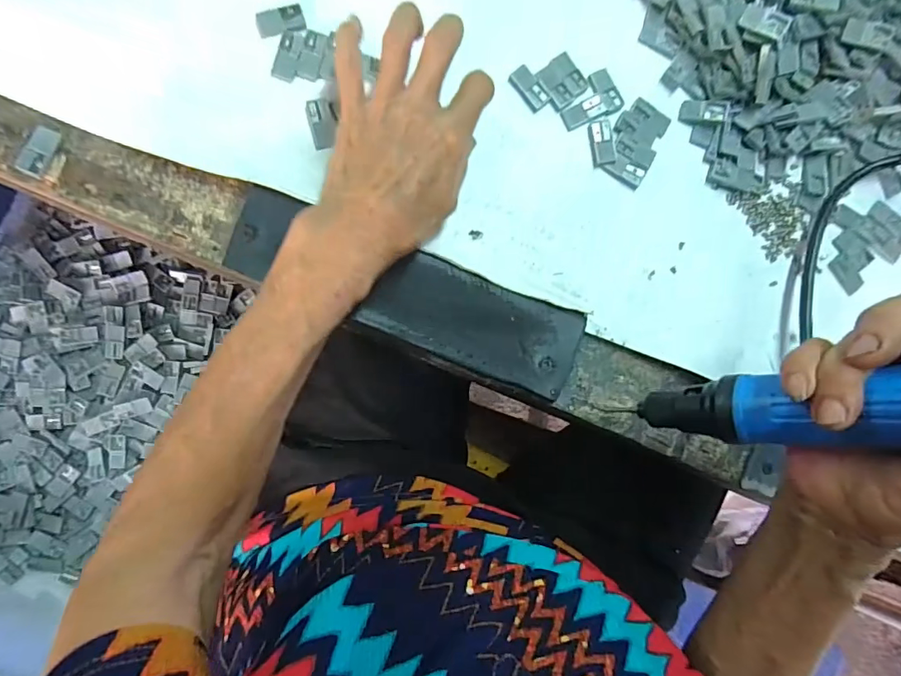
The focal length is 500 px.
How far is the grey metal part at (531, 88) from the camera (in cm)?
31.9
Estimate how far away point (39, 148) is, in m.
0.276
